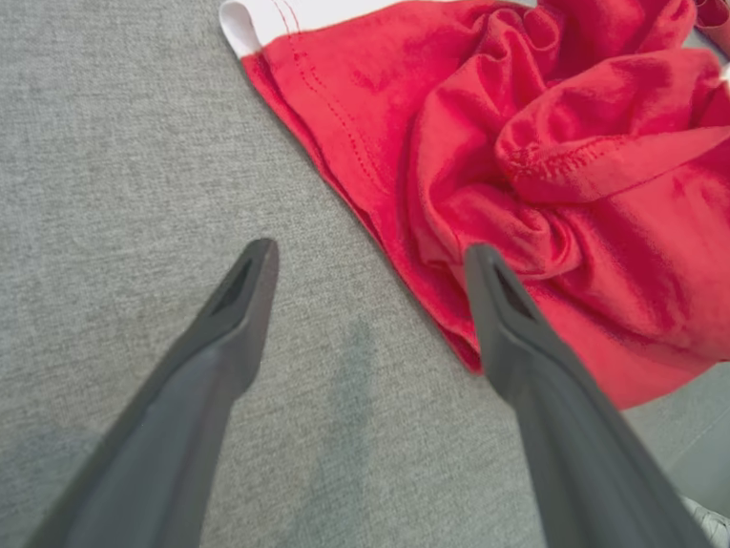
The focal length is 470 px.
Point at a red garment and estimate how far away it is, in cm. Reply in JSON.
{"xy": [524, 129], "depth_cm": 14.6}
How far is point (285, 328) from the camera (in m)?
0.138
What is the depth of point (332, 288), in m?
0.147
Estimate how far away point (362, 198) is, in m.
0.156
